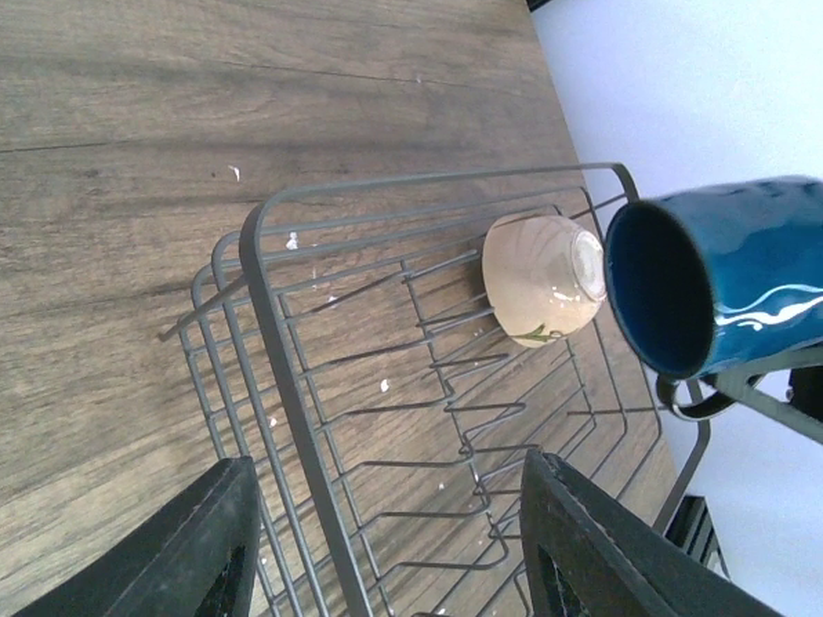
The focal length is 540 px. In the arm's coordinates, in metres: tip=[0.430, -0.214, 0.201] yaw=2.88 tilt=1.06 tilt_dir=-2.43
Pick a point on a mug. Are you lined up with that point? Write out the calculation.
Mug: pixel (714, 268)
Spot straight below the gripper: (68, 493)
Offset right in the image ≈ 0.172 m
Offset up in the image ≈ 0.087 m
Image right, in the arm's axes = (cos(yaw), sin(yaw)) = (cos(2.88), sin(2.88)) = (-0.966, 0.259)
Image up, in the arm's axes = (-sin(yaw), cos(yaw)) = (-0.259, -0.966)
Move = offset right × image right + offset up × image up = 0.172 × (-0.966, 0.259) + 0.087 × (-0.259, -0.966) = (-0.189, -0.039) m
Target = tip + move = (0.430, -0.214) + (-0.189, -0.039) = (0.241, -0.253) m
Distance to move = √((-0.189)² + (-0.039)²) = 0.193 m
Lined up (within 0.02 m)? 0.193 ≥ 0.02, so no
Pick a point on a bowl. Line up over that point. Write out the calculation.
Bowl: pixel (541, 261)
Spot straight below the gripper: (68, 493)
Offset right in the image ≈ 0.278 m
Offset up in the image ≈ 0.165 m
Image right, in the arm's axes = (cos(yaw), sin(yaw)) = (cos(2.88), sin(2.88)) = (-0.966, 0.259)
Image up, in the arm's axes = (-sin(yaw), cos(yaw)) = (-0.259, -0.966)
Move = offset right × image right + offset up × image up = 0.278 × (-0.966, 0.259) + 0.165 × (-0.259, -0.966) = (-0.311, -0.087) m
Target = tip + move = (0.430, -0.214) + (-0.311, -0.087) = (0.119, -0.301) m
Distance to move = √((-0.311)² + (-0.087)²) = 0.323 m
Lined up before moving (within 0.02 m)? 0.323 ≥ 0.02, so no
